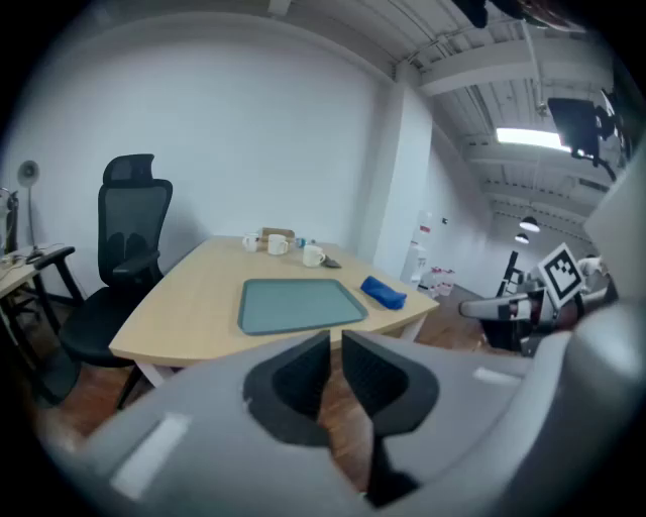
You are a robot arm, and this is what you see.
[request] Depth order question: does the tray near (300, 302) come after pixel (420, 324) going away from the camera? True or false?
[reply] false
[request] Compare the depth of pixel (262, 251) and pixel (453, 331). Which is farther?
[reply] pixel (453, 331)
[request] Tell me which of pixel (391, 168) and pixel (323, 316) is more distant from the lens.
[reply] pixel (391, 168)
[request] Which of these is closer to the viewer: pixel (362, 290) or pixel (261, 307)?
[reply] pixel (261, 307)
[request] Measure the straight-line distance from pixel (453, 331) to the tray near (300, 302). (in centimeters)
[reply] 216
